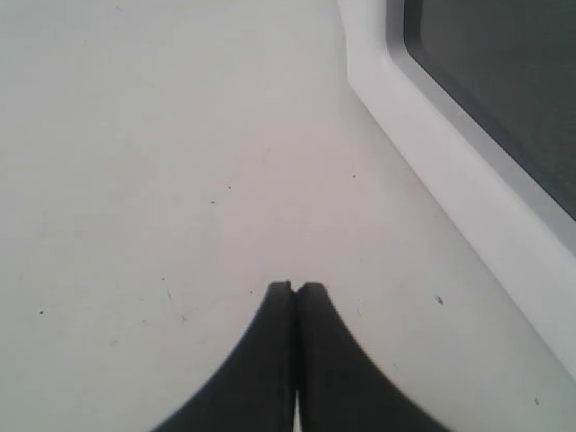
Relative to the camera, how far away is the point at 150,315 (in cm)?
26.4

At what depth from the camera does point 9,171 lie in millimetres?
356

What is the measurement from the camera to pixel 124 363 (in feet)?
0.810

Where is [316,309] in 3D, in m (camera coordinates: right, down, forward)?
(0.006, 0.018, 0.102)

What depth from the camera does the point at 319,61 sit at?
1.378ft

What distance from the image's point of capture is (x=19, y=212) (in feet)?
1.072

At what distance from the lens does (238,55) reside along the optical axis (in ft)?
1.439

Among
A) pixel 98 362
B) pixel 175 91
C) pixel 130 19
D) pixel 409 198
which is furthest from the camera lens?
pixel 130 19

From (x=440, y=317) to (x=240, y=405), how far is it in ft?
0.634

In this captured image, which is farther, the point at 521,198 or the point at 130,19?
the point at 130,19

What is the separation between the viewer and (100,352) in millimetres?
252

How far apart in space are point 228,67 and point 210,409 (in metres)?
0.390

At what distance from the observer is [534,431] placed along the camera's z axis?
209mm

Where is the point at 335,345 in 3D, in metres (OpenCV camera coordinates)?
(0.008, 0.022, 0.089)

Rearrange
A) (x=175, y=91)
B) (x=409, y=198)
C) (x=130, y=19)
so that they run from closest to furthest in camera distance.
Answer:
(x=409, y=198), (x=175, y=91), (x=130, y=19)

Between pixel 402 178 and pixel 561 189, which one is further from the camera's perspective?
pixel 402 178

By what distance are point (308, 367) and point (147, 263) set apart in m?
0.217

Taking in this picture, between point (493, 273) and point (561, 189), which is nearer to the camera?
point (561, 189)

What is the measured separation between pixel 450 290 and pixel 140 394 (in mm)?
153

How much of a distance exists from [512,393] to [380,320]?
6.2 centimetres

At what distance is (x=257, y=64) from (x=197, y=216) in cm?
17.5

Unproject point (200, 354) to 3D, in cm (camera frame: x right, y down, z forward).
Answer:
(-4.1, 6.4, 24.6)

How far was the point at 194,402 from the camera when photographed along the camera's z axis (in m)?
0.072
